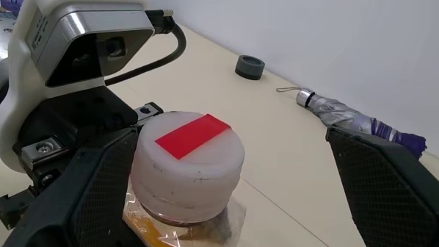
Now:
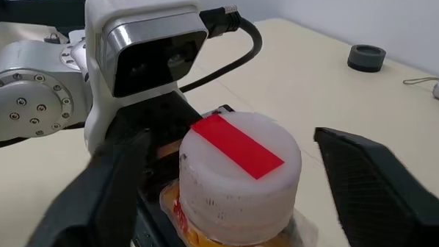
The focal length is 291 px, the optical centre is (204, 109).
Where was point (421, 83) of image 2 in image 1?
[289, 91]
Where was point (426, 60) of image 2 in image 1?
[292, 73]
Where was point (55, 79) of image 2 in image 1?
out of view
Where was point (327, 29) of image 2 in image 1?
[218, 38]
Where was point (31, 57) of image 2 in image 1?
out of view
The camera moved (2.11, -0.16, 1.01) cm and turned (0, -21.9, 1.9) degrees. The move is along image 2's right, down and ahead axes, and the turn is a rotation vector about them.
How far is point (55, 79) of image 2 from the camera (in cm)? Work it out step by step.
In image 1: out of view, so can't triangulate
Depth ≈ 18.7 cm
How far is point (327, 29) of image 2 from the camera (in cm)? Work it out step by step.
In image 1: (218, 38)
Lens distortion: small
With the camera's turn undone = (218, 38) rotated by (0, 21.9, -1.9) degrees = (335, 29)
Disparity in x = 335 − 327 = 8 px, too small to triangulate
Depth ≈ 73.8 cm
